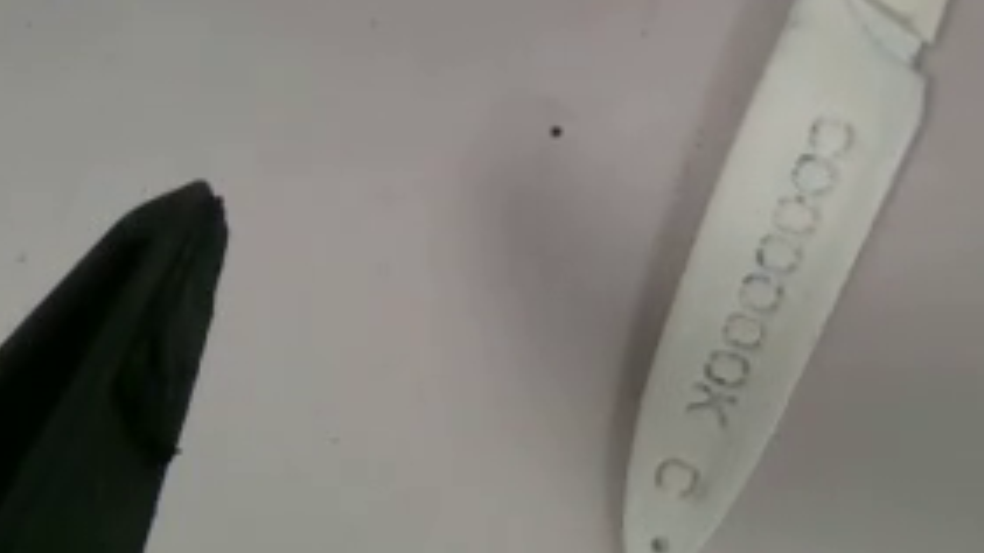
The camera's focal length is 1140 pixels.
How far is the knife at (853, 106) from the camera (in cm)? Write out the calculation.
Actual size: about 2.7 cm
Edges: (765, 70), (920, 134)
Apparent size = sqrt((920 - 765)^2 + (134 - 70)^2) = 168 px
Depth = focal length * actual size / apparent size = 1140 * 2.7 / 168 = 18.3 cm
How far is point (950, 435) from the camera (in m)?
0.190
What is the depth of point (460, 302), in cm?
18.6
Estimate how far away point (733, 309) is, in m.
0.185
